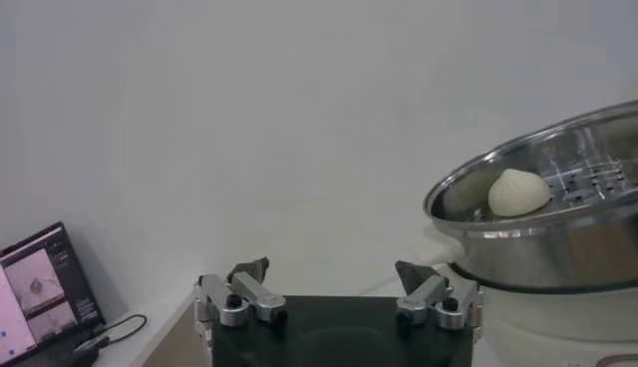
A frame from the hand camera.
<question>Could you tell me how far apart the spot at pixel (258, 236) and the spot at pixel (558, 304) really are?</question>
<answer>58.0 cm</answer>
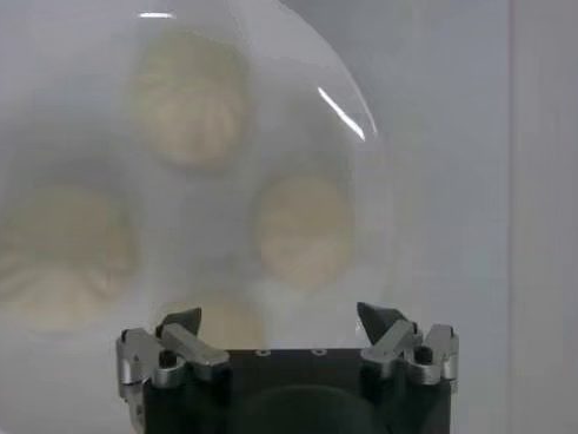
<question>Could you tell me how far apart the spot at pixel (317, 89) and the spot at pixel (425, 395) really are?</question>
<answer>22.2 cm</answer>
